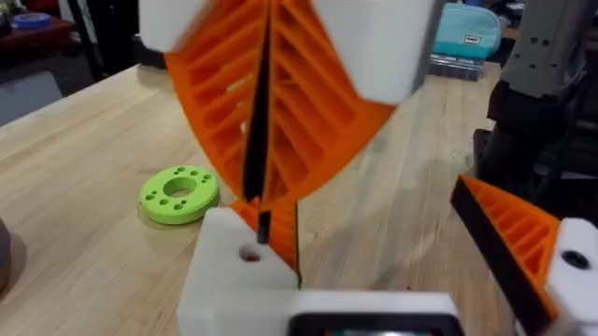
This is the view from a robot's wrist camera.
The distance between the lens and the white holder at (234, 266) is 0.105 metres.
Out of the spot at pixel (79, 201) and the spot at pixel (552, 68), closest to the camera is the spot at pixel (552, 68).
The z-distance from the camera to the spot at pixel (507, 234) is 0.156 metres.
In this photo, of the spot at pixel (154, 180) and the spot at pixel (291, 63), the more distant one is the spot at pixel (154, 180).
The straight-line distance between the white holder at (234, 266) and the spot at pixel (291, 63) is 0.068 metres.
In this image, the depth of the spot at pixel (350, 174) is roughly 0.463 metres.
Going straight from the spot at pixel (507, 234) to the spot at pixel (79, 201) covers 0.436 metres.
